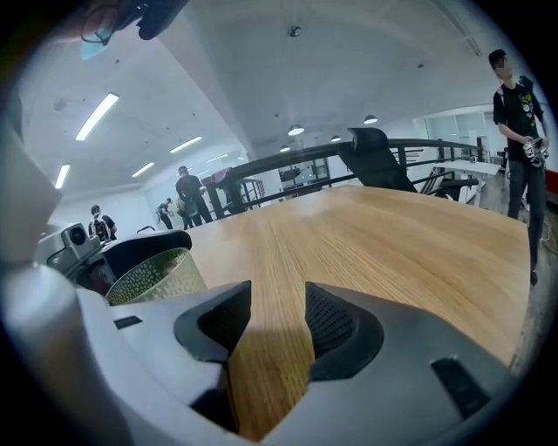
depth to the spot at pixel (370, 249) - 185 millimetres.
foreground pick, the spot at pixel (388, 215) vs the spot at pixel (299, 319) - The spot at pixel (299, 319).
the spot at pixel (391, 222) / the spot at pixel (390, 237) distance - 65 millimetres.
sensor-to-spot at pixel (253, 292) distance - 170 millimetres.
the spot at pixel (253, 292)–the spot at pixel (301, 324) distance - 83 millimetres.
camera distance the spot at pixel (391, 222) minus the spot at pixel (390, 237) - 40 millimetres.
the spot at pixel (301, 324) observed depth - 111 millimetres.
